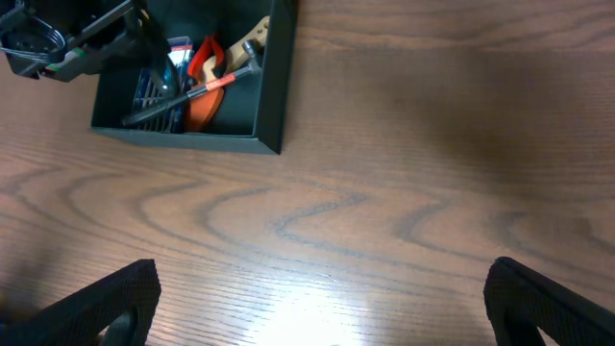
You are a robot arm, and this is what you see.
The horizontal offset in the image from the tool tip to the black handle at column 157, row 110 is 0.172 metres left.
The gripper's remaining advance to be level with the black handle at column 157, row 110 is 0.281 metres.
